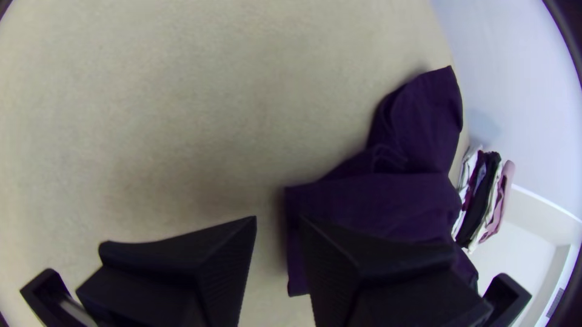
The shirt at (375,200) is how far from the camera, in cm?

13.6 cm

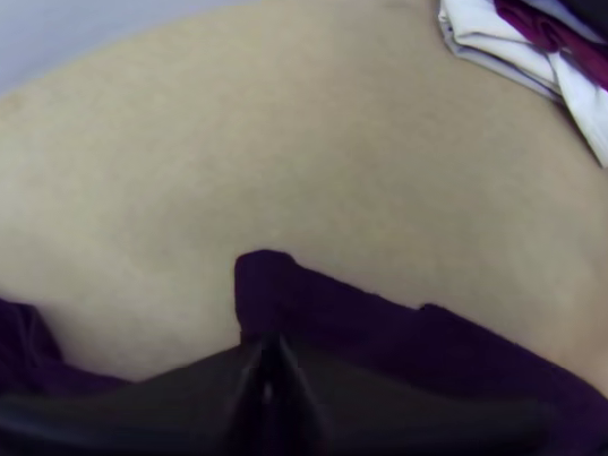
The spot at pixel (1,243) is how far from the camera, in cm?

15.1 cm

